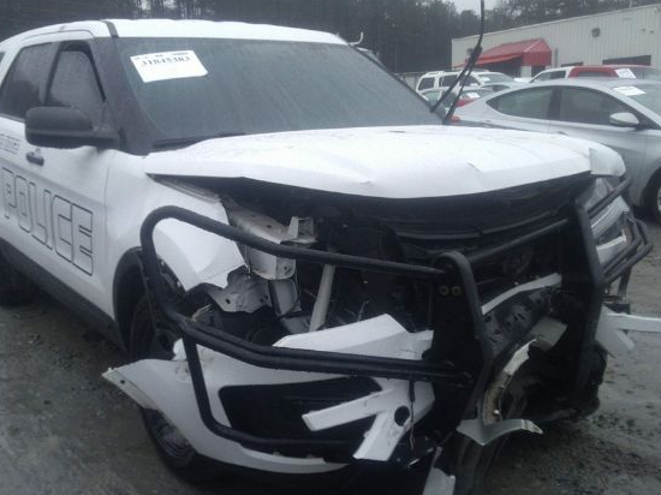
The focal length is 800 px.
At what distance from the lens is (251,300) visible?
8.58 feet

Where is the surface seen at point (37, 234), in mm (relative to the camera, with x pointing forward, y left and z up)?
(4337, 1591, 68)

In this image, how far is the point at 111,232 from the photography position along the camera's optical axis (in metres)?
3.33

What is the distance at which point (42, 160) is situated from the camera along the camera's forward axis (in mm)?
4119

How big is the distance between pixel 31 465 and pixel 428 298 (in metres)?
2.07

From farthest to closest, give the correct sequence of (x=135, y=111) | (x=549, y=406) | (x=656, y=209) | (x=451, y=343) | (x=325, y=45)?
(x=656, y=209)
(x=325, y=45)
(x=135, y=111)
(x=549, y=406)
(x=451, y=343)

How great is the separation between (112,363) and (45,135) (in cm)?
176

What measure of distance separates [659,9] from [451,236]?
36787 millimetres

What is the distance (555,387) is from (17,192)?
324 cm

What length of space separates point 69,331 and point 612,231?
353cm

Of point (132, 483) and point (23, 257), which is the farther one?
point (23, 257)

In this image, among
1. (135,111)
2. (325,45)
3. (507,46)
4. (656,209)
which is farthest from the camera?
(507,46)

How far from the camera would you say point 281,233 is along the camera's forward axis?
2.57 meters

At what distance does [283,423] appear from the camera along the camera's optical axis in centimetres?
244

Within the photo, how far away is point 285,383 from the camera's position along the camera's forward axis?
2388 millimetres

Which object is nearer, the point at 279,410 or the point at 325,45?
the point at 279,410

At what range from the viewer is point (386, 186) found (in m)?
2.28

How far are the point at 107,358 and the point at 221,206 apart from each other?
2357 millimetres

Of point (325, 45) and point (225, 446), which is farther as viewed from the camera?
point (325, 45)

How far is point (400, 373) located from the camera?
223cm

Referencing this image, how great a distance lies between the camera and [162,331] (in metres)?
2.87

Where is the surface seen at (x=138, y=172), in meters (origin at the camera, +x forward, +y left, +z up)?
(3.17, 0.76, 0.30)

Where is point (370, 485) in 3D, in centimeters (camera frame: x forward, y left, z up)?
(320, -16, -96)
